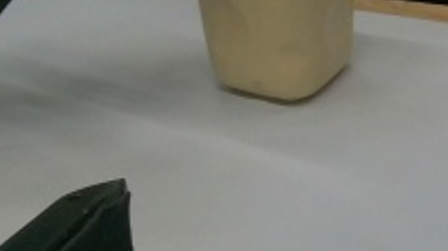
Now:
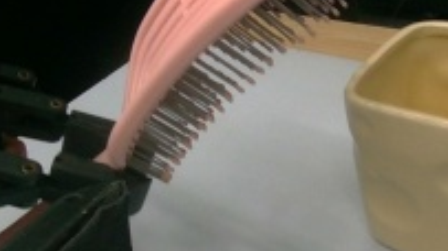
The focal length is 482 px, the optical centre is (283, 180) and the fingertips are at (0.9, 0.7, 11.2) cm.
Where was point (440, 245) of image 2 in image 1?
[265, 63]
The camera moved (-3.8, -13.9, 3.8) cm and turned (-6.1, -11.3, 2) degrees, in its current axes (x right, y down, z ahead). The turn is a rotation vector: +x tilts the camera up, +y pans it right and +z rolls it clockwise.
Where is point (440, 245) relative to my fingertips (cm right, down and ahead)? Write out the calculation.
In image 1: (265, 63)
Lens distortion: small
Without the rotation = (265, 63) rotated by (6.1, 11.3, -2) degrees = (357, 4)
Parallax in y = 4 - 245 = -241 px
Pixels from centre = 4 - 180 = -176 px
Depth = (focal length * move down - pixels from centre * move ahead) / parallax = (482 * (-13.9) - (-176) * 3.8) / (-241) = (-6699.8 - (-668.8)) / (-241) = -6031 / (-241) = 25.0 cm
Right of the camera = (x - centre x) * depth / focal length = (440 - 283) * 25.0 / 482 = 8.1 cm
Down from the camera = (y - centre y) * depth / focal length = (245 - 180) * 25.0 / 482 = 3.4 cm
From the fingertips = (right, down, depth) - fingertips = (8.1, 3.4, 25.0) - (0.9, 0.7, 11.2) = (7.2, 2.7, 13.8) cm
Between the fingers? no
